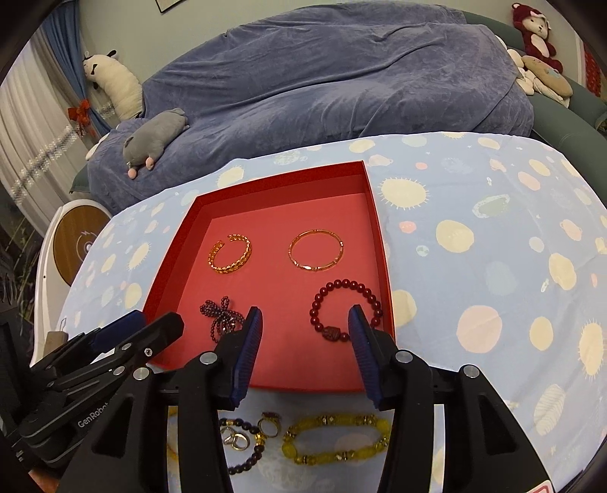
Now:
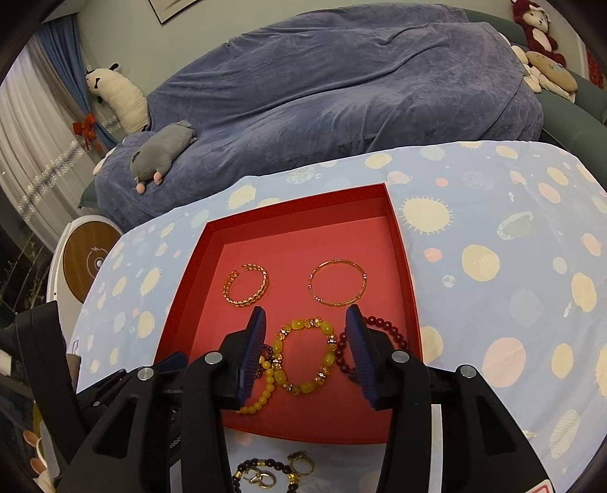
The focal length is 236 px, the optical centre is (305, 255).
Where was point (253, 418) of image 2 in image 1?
hidden
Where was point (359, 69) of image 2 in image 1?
[352, 64]
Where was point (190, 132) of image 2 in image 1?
[183, 120]
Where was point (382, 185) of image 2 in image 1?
[360, 162]
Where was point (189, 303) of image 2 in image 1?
[175, 270]
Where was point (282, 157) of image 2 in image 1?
[271, 145]
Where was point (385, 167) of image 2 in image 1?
[368, 151]
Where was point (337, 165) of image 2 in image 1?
[322, 149]
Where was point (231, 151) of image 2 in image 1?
[222, 138]
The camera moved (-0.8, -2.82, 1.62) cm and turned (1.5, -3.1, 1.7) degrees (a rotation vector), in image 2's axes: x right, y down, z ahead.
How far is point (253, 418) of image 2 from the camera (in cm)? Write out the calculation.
Match in image 1: hidden, so can't triangulate
Depth by eye: about 17.5 cm
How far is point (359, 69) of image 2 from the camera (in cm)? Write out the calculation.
Match in image 1: (352, 64)
Lens distortion: too large to triangulate
Depth by eye: about 83.6 cm
